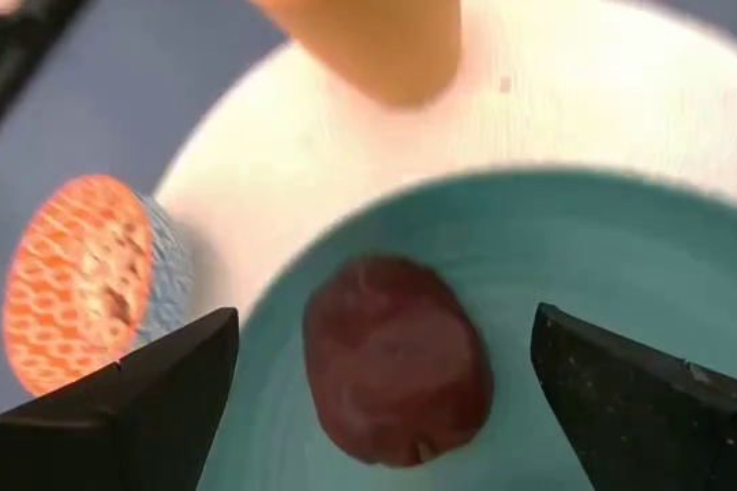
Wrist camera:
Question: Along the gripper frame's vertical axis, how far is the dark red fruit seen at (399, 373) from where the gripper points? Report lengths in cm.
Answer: Down 2.3 cm.

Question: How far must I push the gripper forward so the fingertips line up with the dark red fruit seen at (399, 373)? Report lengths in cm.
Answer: Approximately 1.2 cm.

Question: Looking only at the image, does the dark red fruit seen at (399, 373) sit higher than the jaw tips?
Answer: Nope.

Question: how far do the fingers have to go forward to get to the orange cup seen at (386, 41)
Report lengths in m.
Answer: Approximately 0.084 m.

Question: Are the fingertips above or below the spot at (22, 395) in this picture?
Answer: Above.

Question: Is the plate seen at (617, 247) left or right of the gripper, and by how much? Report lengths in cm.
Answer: Right 8.8 cm.

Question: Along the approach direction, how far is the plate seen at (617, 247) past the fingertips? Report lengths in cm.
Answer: Approximately 5.3 cm.

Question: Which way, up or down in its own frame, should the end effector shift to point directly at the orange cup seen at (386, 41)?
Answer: Up.

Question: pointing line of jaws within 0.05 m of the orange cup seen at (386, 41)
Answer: Nope.

